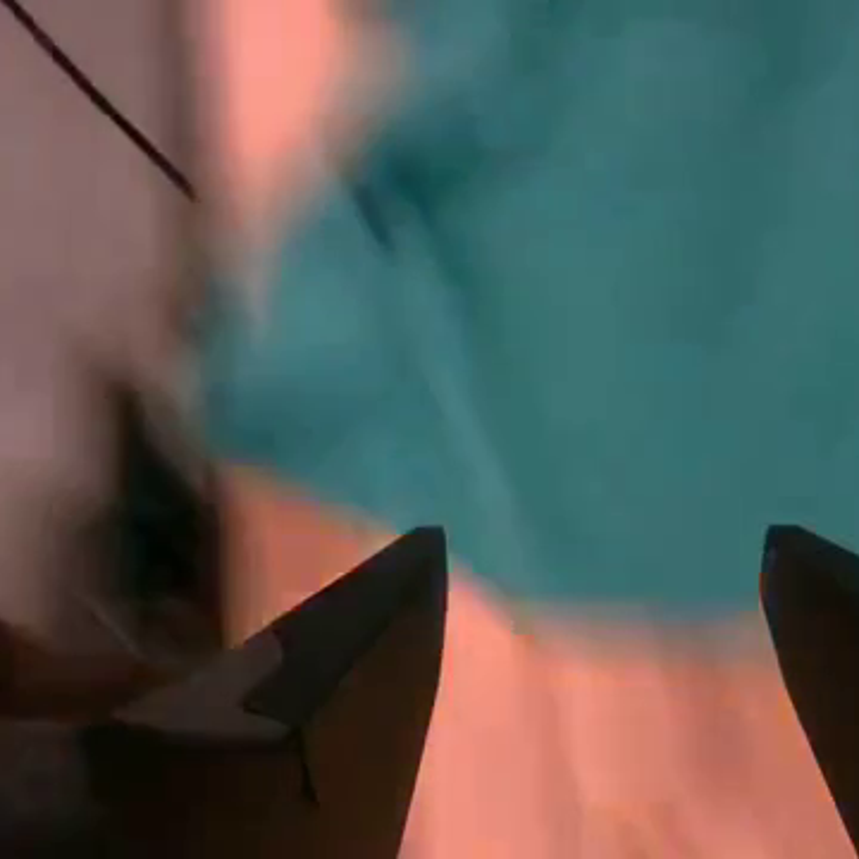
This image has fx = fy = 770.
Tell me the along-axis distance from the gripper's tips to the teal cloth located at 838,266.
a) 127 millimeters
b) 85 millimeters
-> a)
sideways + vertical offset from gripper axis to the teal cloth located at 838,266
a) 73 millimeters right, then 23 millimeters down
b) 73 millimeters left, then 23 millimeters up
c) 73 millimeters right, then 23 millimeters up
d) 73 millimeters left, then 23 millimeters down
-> c)
